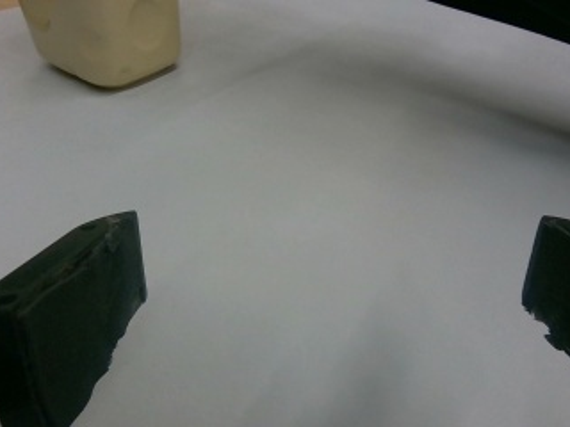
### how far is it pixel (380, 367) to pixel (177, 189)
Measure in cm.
13.5 cm

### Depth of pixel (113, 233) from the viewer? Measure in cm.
8.0 cm.

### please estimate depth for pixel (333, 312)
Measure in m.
0.167 m or so.

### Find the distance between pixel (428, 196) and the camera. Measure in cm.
That's 23.1 cm.

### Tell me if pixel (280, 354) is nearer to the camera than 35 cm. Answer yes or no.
yes

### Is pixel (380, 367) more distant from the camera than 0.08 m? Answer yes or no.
yes

